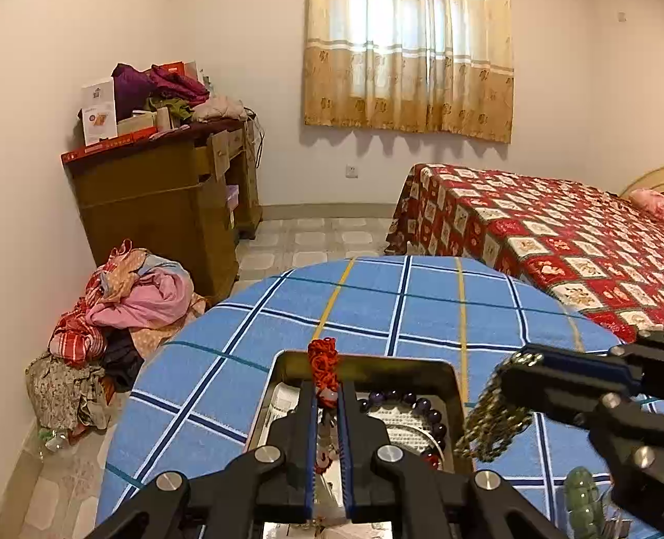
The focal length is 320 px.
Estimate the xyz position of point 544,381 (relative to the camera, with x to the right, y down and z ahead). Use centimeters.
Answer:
(8.0, 3.9, 9.4)

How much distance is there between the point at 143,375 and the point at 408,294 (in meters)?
0.320

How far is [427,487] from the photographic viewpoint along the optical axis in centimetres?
5.9

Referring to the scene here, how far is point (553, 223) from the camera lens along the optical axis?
2.378 ft

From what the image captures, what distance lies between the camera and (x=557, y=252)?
21.84 inches

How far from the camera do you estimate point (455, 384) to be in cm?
22.4

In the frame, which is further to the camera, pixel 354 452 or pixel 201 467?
pixel 201 467

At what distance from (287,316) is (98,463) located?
91.4 cm

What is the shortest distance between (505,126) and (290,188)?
1.663 metres

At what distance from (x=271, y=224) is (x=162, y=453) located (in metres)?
2.131

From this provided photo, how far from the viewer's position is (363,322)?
35.0cm

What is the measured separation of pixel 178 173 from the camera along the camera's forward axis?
999mm

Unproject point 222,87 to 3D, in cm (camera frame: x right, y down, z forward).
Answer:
(-71.5, -125.5, 181.3)

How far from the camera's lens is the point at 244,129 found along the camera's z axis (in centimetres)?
172.2

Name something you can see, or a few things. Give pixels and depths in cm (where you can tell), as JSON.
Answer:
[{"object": "blue plaid tabletop", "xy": [372, 305], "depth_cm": 37.5}, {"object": "open gold-rimmed rectangular metal tin", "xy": [445, 367], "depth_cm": 24.0}, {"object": "red knotted cord charm", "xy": [322, 362]}]

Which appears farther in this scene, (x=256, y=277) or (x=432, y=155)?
(x=432, y=155)

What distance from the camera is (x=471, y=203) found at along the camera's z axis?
0.832 meters

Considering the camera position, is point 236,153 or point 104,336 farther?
point 236,153
